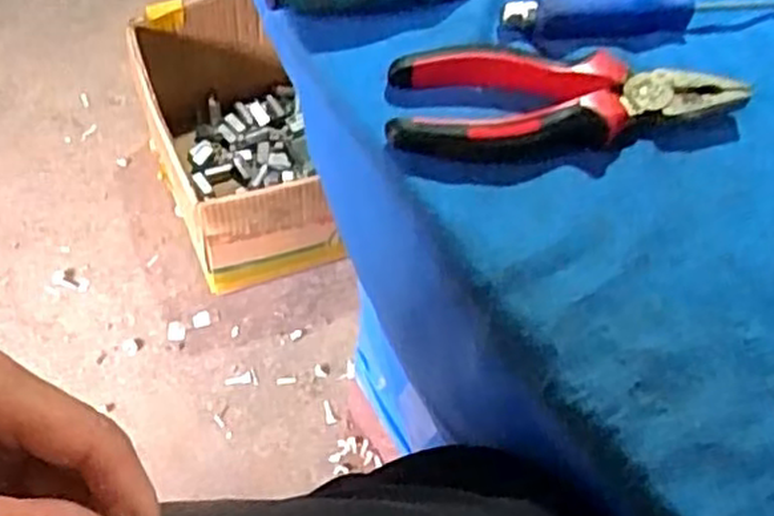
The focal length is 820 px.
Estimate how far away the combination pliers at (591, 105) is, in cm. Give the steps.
Edges: (388, 87), (749, 87)
Actual size across the view ≈ 16.4 cm
Size in pixels = 749 - 388 = 361 px
Depth = focal length * actual size / size in pixels = 820 * 16.4 / 361 = 37.3 cm
